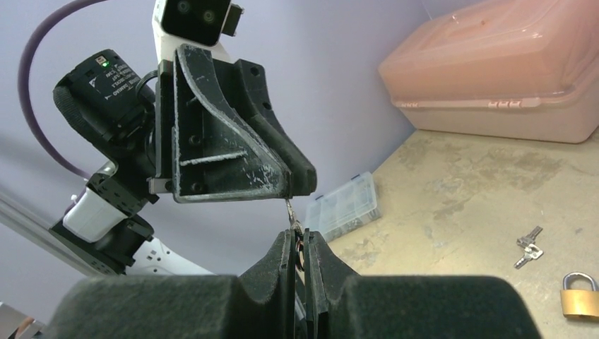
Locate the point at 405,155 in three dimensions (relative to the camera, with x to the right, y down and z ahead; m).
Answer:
(0.262, -0.047, 0.799)

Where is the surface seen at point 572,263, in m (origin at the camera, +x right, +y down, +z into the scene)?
(0.341, 0.115, 0.387)

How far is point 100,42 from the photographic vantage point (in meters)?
0.612

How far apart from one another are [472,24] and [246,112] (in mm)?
566

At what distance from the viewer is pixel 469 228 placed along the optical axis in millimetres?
520

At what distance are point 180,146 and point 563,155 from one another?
1.947ft

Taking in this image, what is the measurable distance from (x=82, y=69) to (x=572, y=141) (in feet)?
2.183

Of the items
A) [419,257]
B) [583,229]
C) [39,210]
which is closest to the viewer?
[583,229]

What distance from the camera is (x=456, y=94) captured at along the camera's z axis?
603 millimetres

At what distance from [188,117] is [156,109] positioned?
3.0 cm

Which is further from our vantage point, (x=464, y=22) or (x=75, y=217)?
(x=464, y=22)

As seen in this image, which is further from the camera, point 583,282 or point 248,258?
point 248,258

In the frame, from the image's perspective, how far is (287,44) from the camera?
0.724m

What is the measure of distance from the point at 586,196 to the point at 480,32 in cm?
30.9

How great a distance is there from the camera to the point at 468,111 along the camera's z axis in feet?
1.985

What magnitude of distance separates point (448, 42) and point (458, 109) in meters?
0.132

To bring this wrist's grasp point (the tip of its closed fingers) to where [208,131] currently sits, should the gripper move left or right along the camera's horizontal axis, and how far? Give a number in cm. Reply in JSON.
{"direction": "left", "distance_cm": 5.9}

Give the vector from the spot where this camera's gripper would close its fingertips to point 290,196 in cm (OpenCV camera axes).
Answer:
(-0.5, -1.5, 0.1)

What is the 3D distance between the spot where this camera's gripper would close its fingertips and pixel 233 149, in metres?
0.061

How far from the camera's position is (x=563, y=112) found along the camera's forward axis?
46.1 centimetres

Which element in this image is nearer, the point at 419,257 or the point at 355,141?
the point at 419,257

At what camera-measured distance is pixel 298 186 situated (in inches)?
6.10

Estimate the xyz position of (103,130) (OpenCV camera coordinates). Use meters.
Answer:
(-0.164, -0.035, 0.246)

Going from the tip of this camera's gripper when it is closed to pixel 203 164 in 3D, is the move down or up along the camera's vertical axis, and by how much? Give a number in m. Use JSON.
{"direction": "up", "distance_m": 0.032}

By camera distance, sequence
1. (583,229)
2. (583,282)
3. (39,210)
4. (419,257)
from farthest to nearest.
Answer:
(39,210) > (419,257) > (583,229) > (583,282)

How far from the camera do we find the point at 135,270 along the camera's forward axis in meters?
0.481

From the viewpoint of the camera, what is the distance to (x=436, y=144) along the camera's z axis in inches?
29.43
